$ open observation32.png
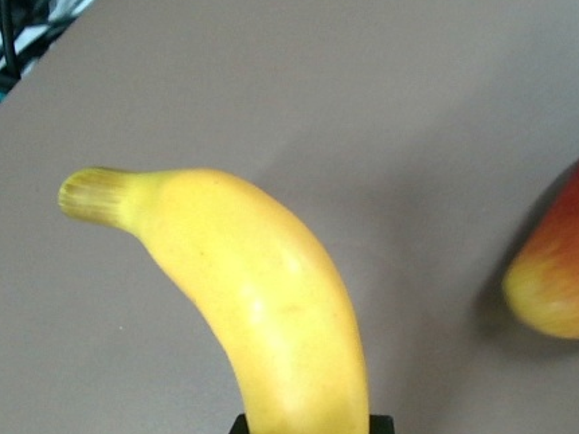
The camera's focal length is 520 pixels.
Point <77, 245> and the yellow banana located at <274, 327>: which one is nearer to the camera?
the yellow banana located at <274, 327>
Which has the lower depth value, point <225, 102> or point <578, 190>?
point <578, 190>
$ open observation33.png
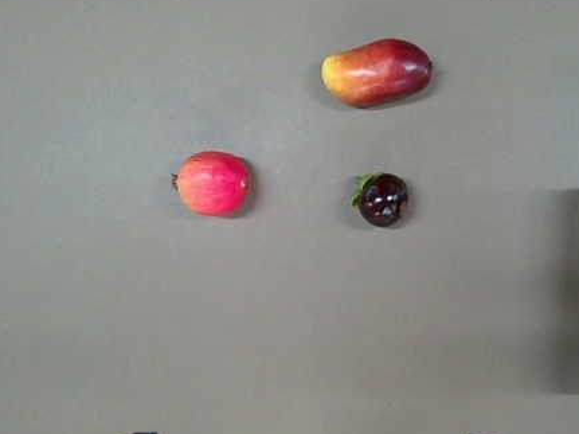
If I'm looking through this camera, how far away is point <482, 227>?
approx. 0.611 m
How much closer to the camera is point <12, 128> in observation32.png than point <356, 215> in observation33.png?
0.310 m
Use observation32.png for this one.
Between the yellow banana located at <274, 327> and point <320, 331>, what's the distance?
approx. 0.012 m
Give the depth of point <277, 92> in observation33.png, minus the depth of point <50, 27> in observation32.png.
0.309 m
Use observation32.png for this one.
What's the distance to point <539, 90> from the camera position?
approx. 0.246 m
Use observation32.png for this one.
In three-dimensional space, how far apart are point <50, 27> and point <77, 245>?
approx. 0.135 m
